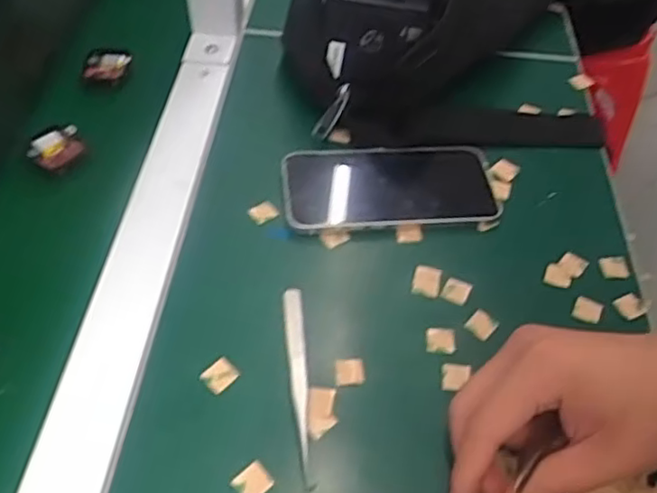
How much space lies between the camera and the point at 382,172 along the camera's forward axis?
0.465 m

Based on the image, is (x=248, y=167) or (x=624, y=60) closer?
(x=248, y=167)

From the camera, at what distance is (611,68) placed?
1.230 m

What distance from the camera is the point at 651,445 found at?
297mm

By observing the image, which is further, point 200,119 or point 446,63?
point 200,119

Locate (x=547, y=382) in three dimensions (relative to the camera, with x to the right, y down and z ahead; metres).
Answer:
(0.098, 0.061, 0.291)

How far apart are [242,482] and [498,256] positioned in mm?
224

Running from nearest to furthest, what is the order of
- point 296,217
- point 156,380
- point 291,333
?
point 291,333 < point 296,217 < point 156,380

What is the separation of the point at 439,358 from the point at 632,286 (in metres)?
0.142

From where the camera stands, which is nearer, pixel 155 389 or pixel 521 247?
pixel 521 247

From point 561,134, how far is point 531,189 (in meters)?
0.072

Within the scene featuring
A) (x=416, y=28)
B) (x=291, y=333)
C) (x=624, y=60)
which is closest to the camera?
(x=291, y=333)

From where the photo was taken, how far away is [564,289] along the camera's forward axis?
0.417m

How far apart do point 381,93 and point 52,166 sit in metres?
0.240

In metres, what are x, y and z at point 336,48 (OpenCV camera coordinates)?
(0.006, -0.145, 0.480)

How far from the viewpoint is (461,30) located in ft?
1.640

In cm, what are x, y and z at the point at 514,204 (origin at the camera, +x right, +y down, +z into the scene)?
(13.2, -3.0, 46.1)

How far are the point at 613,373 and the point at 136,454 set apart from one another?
37.1cm

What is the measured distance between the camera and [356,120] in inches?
19.31

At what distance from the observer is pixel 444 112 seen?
490 millimetres

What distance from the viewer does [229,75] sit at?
547mm

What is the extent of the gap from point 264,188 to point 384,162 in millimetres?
154

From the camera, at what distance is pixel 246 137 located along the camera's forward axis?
56.7 centimetres
